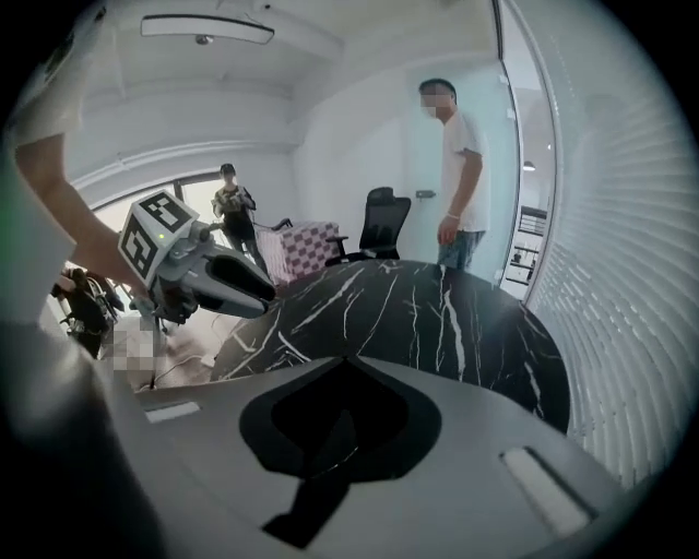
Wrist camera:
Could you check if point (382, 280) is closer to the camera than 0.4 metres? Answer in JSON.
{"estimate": false}
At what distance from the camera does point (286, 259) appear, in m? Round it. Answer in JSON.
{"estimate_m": 1.44}
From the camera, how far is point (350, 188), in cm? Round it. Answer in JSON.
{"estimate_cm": 205}
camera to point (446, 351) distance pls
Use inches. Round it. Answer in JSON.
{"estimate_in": 11}
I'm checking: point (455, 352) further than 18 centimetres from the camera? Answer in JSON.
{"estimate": true}
